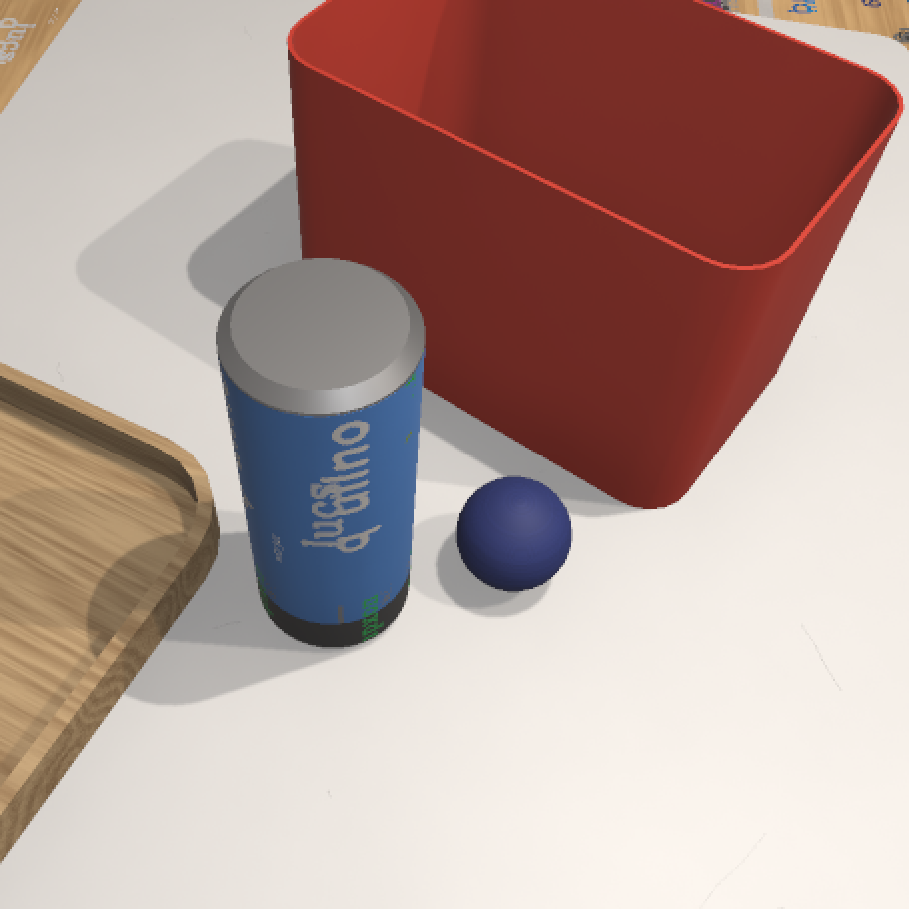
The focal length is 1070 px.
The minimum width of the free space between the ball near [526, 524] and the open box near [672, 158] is 2.9 cm.
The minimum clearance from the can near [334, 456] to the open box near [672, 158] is 6.8 cm.
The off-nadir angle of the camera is 37 degrees.
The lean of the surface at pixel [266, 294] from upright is 90 degrees.
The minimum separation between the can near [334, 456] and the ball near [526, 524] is 1.7 cm.
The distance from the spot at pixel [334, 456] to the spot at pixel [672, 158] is 23.1 cm.
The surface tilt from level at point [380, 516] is 90 degrees.
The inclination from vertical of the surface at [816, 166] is 0 degrees.
